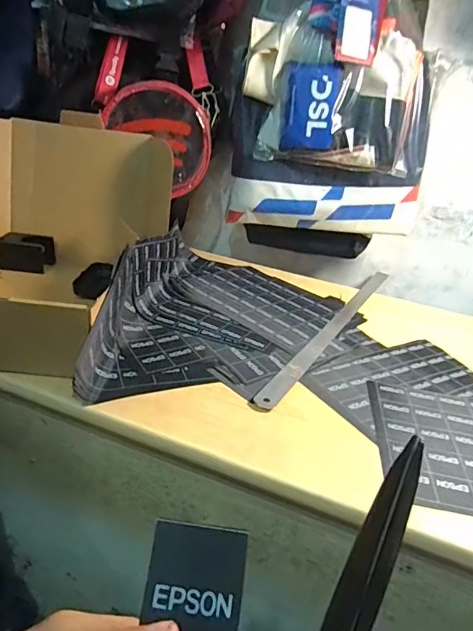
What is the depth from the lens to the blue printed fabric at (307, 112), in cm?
81.4
